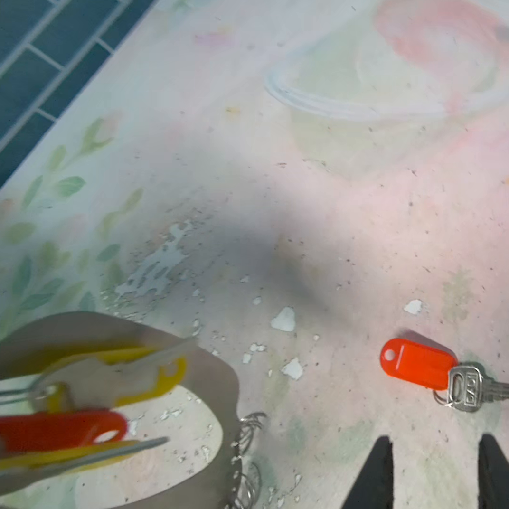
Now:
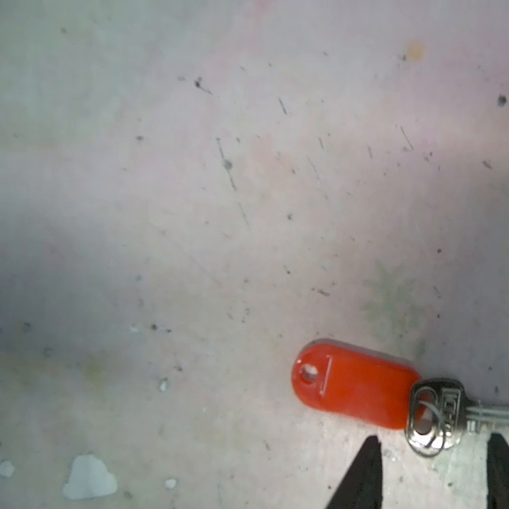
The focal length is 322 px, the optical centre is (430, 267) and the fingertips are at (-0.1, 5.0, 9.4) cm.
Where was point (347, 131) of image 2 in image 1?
[466, 204]
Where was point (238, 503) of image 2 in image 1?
[339, 362]
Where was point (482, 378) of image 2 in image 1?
[492, 345]
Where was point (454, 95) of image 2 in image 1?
out of view
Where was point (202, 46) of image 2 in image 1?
[421, 159]
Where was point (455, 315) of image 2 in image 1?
[488, 304]
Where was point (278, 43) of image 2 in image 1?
[451, 164]
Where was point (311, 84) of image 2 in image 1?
[458, 182]
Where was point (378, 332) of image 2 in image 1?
[446, 298]
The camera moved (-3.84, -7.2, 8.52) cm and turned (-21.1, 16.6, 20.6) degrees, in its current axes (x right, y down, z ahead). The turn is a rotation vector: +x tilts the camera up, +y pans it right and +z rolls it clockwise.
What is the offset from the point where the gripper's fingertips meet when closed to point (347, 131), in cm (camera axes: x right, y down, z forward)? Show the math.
Same point in image 1: (466, 204)
Lens distortion: small
Without the rotation = (466, 204) rotated by (21.1, -16.6, -20.6) degrees = (317, 71)
Shift in y = 71 − 131 = -60 px
Pixels from centre = 71 − 267 = -196 px
Depth = (focal length × move down − pixels from centre × move ahead) / shift = (322 × (-7.2) − (-196) × 8.52) / (-60) = (-2318.4 − (-1669.92)) / (-60) = -648.48 / (-60) = 10.8 cm
Right of the camera ≈ -2.8 cm
Down from the camera ≈ -4.3 cm
Offset = (right, down, depth) − fingertips = (-2.8, -4.3, 10.8) − (-0.1, 5.0, 9.4) = (-2.7, -9.3, 1.4) cm
Would closing now pinch that exact spot? no
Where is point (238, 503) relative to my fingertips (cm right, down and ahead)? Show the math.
Same point in image 1: (339, 362)
Lens distortion: small
Without the rotation = (339, 362) rotated by (21.1, -16.6, -20.6) degrees = (259, 291)
Shift in y = 291 − 503 = -212 px
Pixels from centre = 291 − 267 = 24 px
Depth = (focal length × move down − pixels from centre × move ahead) / shift = (322 × (-7.2) − 24 × 8.52) / (-212) = (-2318.4 − 204.48) / (-212) = -2522.88 / (-212) = 11.9 cm
Right of the camera ≈ -7.2 cm
Down from the camera ≈ 8.2 cm
Offset = (right, down, depth) − fingertips = (-7.2, 8.2, 11.9) − (-0.1, 5.0, 9.4) = (-7.1, 3.2, 2.5) cm
Would closing now pinch that exact spot? no
